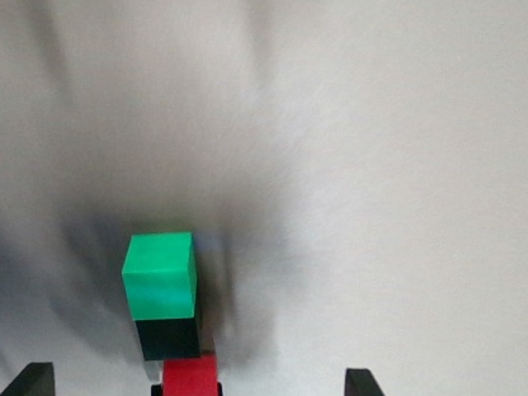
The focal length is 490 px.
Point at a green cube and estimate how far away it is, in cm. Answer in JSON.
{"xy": [158, 267], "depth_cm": 23.6}
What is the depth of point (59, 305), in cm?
29.5
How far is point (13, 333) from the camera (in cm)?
30.9
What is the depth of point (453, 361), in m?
0.313
